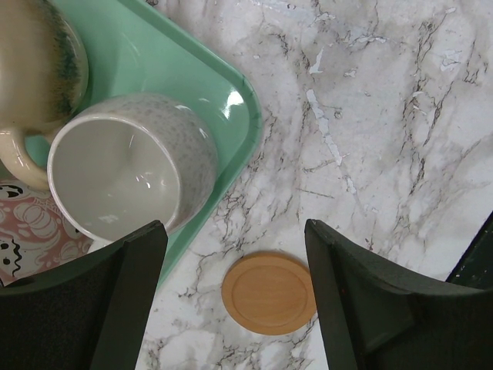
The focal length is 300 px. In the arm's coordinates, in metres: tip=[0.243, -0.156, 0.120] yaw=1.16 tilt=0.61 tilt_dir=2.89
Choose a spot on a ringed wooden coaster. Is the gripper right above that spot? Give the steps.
Ringed wooden coaster: at (267, 289)
Spot straight below the gripper: (254, 177)
Offset right in the image: about 0.013 m
Offset up in the image: about -0.105 m
Image right, in the arm's axes = (cos(yaw), sin(yaw)) = (cos(1.16), sin(1.16)) = (0.399, 0.917)
Image up, in the arm's axes = (-sin(yaw), cos(yaw)) = (-0.917, 0.399)
Move = offset right * image right + offset up * image up = 0.013 * (0.399, 0.917) + (-0.105) * (-0.917, 0.399) = (0.101, -0.030) m
Goal = tip + move = (0.243, -0.156) + (0.101, -0.030) = (0.344, -0.186) m
Distance to move = sqrt(0.101^2 + (-0.030)^2) = 0.105 m
Lined up (within 0.02 m)? 0.105 >= 0.02, so no
